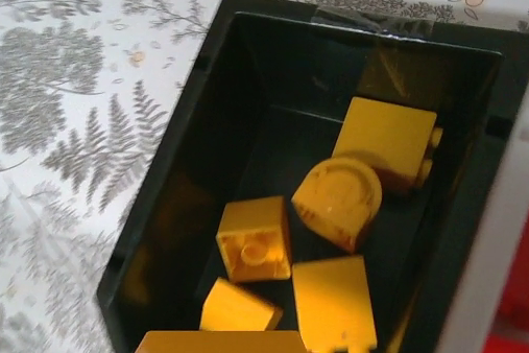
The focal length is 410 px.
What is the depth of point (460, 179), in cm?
13.4
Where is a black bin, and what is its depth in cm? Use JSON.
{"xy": [280, 68], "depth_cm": 19.2}
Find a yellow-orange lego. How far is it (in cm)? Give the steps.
Location: (253, 235)
Edges: (248, 200), (258, 280)
Span in the image = √((258 − 248)² + (280 − 200)²) = 81 px
Physical span ≈ 4.2 cm
Depth = focal length × physical span ÷ span in the image = 410 × 4.2 ÷ 81 = 21.3 cm
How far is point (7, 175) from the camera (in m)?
0.294
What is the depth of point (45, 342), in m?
0.257
